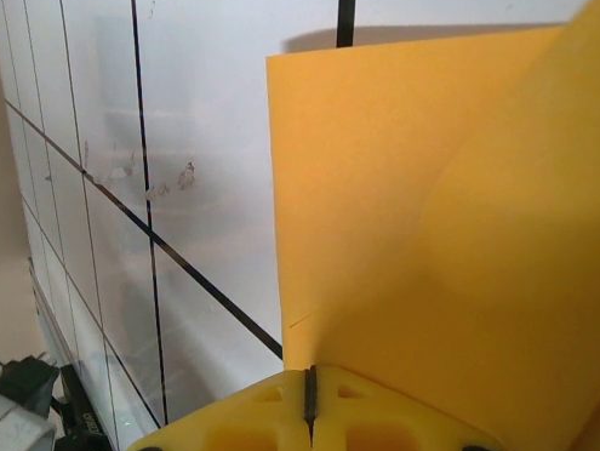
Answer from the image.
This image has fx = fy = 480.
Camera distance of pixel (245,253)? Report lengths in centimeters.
That's 12 centimeters.
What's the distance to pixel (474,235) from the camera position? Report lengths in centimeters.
6 centimeters.
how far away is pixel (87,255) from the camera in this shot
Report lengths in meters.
I'd say 0.28 meters.
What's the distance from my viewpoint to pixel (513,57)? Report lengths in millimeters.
It's 53 millimeters away.
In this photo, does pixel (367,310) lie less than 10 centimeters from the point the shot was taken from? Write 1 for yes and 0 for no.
1
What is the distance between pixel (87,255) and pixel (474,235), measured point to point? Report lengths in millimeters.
Just about 265 millimeters.
